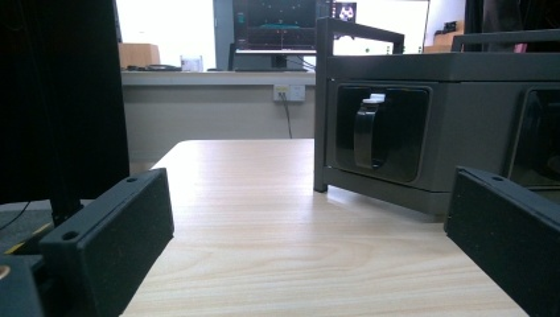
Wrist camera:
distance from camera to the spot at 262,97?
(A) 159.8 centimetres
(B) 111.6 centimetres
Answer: A
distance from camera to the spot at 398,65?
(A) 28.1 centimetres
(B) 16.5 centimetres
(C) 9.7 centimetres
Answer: B
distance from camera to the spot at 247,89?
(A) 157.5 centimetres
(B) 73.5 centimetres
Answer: A
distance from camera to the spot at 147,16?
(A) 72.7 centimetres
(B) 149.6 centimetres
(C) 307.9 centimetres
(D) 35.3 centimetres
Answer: C
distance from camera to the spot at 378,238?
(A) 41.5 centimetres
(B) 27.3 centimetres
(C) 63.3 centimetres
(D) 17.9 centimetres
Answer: D
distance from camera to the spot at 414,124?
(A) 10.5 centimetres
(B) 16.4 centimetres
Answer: B
